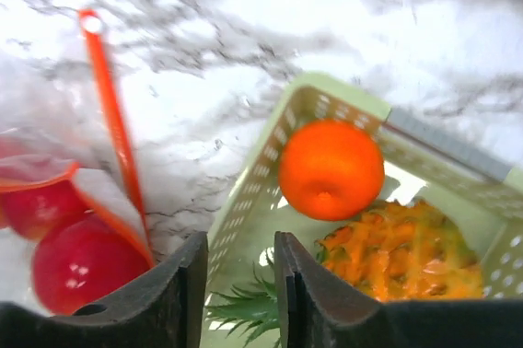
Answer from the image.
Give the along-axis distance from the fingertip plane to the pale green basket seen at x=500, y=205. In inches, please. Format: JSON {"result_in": 2.8}
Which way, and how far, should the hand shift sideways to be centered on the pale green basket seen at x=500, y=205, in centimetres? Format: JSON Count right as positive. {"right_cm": 18.1}
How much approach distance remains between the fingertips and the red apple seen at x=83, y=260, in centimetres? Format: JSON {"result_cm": 3.1}
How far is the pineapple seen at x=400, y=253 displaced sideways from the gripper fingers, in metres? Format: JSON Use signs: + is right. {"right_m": 0.092}
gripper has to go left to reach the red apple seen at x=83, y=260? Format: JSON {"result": true}
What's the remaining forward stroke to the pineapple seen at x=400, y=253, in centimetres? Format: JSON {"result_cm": 2.7}
